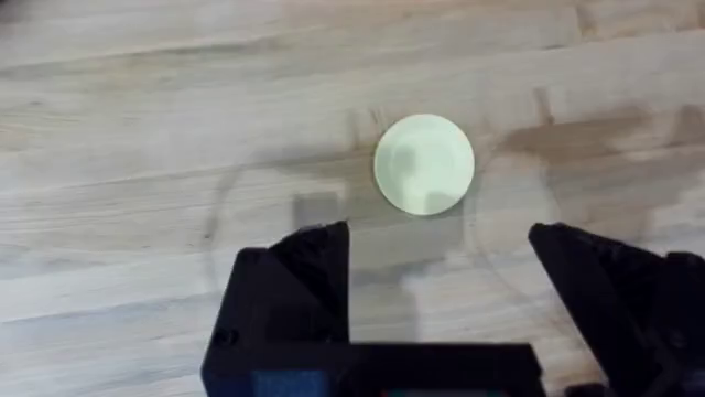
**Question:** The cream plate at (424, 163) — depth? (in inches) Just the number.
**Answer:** 18.2

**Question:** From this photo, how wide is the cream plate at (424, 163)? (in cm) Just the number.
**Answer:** 11.6

